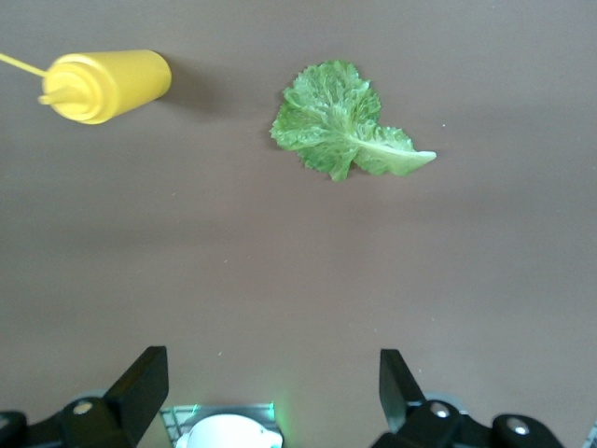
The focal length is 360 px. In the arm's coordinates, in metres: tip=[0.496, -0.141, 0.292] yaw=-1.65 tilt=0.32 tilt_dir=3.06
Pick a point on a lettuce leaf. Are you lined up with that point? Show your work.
Lettuce leaf: at (328, 116)
Going straight down, the gripper lands at: (289, 171)
Error right in the picture ≈ 0.043 m
Error up in the picture ≈ 0.066 m
Picture right, in the arm's axes = (cos(yaw), sin(yaw)) = (cos(-1.65), sin(-1.65)) = (-0.079, -0.997)
Picture up, in the arm's axes = (-sin(yaw), cos(yaw)) = (0.997, -0.079)
Move = error right · picture right + error up · picture up = 0.043 · (-0.079, -0.997) + 0.066 · (0.997, -0.079) = (0.062, -0.048) m
New position = tip + move = (0.496, -0.141) + (0.062, -0.048) = (0.558, -0.189) m
Length of the move = √(0.062² + (-0.048)²) = 0.078 m
Lined up (within 0.02 m)? 0.078 ≥ 0.02, so no
